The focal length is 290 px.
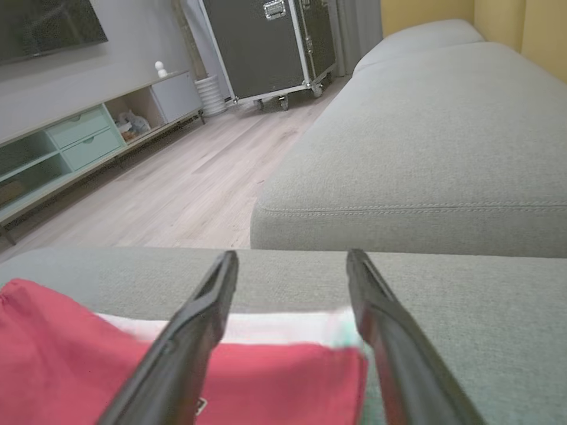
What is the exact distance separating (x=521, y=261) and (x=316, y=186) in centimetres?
27.0

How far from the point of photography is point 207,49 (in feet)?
11.144

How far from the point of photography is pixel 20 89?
1928 millimetres

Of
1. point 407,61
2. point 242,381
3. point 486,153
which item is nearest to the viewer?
point 242,381

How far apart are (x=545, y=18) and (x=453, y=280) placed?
102.6cm

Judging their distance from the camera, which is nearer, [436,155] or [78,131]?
[436,155]

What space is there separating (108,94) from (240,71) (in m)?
1.107

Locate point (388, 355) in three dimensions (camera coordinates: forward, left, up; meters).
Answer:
(0.068, -0.026, -0.035)

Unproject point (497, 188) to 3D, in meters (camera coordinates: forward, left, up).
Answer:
(0.331, -0.247, 0.028)

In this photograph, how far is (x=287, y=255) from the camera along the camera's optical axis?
0.290 m

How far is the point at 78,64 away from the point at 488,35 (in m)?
2.706

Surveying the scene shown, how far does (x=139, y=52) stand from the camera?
107.50 inches

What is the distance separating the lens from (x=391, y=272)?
0.234 meters

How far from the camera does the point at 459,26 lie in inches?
60.65

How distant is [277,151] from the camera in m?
1.716

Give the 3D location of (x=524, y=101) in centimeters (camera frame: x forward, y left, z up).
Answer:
(48.3, -40.3, 18.6)

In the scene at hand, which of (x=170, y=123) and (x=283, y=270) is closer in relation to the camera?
(x=283, y=270)

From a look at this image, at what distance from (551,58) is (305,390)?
1.025 m

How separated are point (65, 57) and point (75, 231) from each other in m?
1.493

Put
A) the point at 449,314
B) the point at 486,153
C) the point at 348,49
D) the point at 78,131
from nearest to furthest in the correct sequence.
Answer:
1. the point at 449,314
2. the point at 486,153
3. the point at 78,131
4. the point at 348,49

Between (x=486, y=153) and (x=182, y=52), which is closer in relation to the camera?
(x=486, y=153)

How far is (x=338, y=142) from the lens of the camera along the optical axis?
1.739 feet

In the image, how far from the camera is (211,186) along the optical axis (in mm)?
1519
